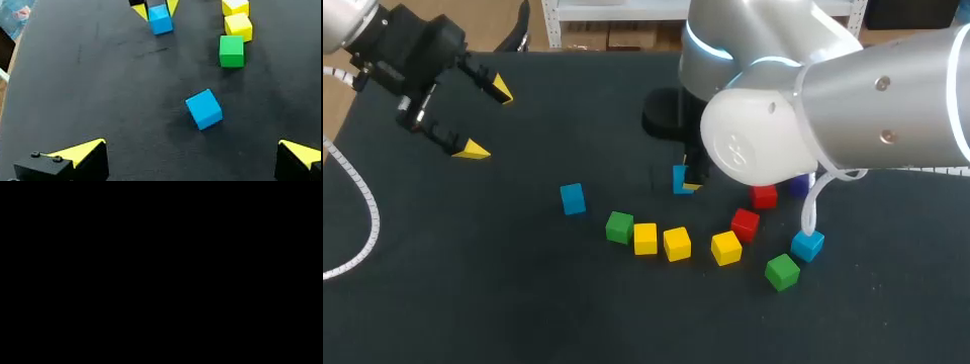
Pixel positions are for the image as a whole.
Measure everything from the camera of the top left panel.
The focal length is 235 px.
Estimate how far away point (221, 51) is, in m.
0.288
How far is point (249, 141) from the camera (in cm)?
24.6
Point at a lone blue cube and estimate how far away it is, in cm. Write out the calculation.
Position in the image: (202, 109)
Edge pixels: (197, 93), (212, 124)
Span in the image = sqrt((212 - 197)**2 + (124 - 93)**2) = 34 px
Physical span ~ 3.8 cm
Depth = focal length * physical span / span in the image = 235 * 3.8 / 34 = 26.3 cm
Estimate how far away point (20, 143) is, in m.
0.284
